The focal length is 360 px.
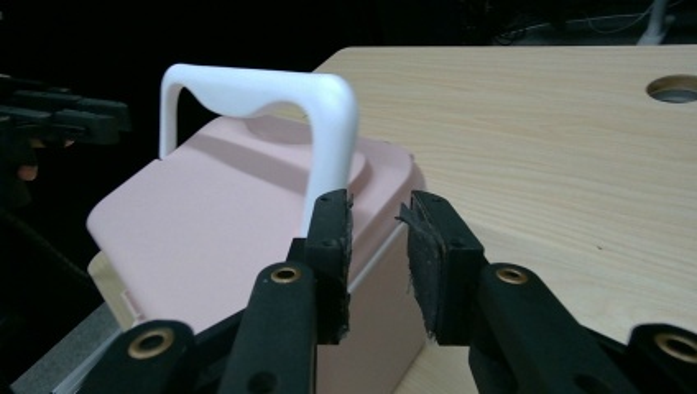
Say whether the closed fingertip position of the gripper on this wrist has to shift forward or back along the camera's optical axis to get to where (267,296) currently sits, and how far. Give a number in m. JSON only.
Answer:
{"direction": "back", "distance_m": 0.050}

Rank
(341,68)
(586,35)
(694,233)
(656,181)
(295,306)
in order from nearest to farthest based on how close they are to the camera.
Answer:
(295,306), (694,233), (656,181), (341,68), (586,35)

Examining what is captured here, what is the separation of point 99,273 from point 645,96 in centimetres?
68.3

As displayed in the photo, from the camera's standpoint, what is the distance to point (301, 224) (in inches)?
6.72

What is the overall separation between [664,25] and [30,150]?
189.6cm

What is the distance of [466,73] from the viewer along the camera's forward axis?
0.51 metres

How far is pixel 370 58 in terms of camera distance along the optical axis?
25.61 inches

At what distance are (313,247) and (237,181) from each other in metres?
0.17

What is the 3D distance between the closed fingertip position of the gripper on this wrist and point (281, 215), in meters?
0.09

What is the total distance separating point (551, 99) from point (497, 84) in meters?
0.08

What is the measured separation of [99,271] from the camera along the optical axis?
0.48 meters

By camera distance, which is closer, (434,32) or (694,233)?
(694,233)

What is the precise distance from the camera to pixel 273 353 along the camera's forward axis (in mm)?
50

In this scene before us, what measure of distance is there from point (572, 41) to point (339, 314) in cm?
191.3

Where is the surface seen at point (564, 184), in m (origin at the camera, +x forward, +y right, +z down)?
(0.321, 0.196, -0.011)

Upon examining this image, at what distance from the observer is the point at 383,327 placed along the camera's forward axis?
21.5 centimetres

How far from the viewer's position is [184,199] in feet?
0.77

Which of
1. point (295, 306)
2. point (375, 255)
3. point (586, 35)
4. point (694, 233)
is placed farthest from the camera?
point (586, 35)

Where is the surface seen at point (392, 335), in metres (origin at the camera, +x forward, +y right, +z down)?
(0.226, 0.028, 0.088)

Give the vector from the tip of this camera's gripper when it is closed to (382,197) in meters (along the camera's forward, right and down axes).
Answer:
(0.070, 0.009, -0.006)

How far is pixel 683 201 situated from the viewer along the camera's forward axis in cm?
27.3

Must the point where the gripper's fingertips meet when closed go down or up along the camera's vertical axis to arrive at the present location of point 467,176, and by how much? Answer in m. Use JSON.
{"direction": "up", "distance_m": 0.027}

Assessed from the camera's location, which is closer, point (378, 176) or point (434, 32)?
point (378, 176)

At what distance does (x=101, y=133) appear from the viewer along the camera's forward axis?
0.930 feet

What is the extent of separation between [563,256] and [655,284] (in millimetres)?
56

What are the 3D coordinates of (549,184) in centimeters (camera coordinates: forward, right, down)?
(32.6, 18.5, -1.1)

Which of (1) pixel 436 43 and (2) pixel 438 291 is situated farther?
(1) pixel 436 43
